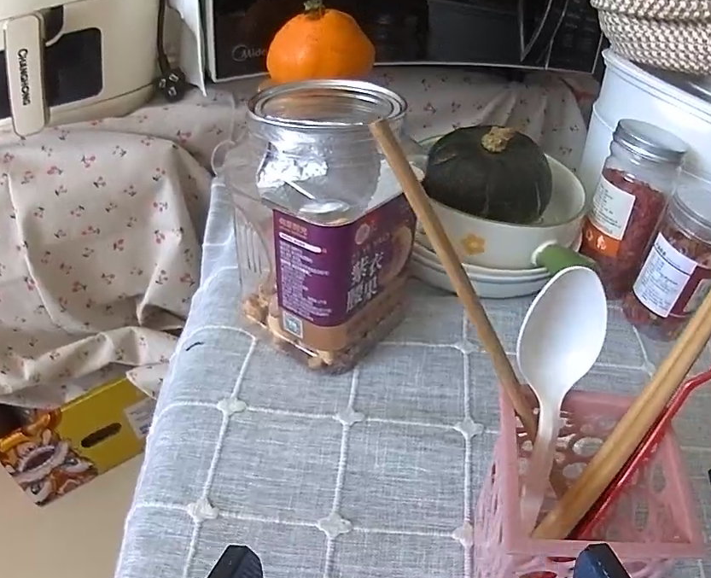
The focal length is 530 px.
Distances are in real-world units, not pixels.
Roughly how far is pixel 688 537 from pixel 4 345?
24.75 inches

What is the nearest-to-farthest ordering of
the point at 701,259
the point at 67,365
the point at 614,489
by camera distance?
the point at 614,489 → the point at 701,259 → the point at 67,365

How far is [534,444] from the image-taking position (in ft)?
0.659

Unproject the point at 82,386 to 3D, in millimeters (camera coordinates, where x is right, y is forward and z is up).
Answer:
(-335, 571, -99)

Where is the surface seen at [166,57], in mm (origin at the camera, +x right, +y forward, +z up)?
(-217, 532, 273)

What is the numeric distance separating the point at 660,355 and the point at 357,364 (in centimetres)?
24.3

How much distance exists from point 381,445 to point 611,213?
0.258 meters

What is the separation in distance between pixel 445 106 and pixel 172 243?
35.6 centimetres

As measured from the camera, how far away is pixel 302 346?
33.5cm

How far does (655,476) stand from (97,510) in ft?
2.146

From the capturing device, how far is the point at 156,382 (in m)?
0.591

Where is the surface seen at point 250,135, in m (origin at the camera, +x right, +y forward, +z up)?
(-0.058, 0.279, 0.087)

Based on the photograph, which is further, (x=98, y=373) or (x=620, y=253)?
(x=98, y=373)

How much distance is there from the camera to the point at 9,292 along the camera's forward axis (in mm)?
475

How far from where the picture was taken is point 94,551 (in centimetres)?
54.3

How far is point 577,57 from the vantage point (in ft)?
1.882

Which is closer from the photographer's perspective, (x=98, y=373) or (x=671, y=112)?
(x=671, y=112)

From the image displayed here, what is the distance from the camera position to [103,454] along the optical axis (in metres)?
0.611

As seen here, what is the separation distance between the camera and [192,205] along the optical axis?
0.532 metres

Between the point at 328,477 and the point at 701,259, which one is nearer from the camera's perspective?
the point at 328,477

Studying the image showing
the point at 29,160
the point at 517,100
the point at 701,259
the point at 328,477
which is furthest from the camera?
the point at 517,100

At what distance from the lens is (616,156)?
36.4 cm

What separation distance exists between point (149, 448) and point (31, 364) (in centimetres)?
32.2
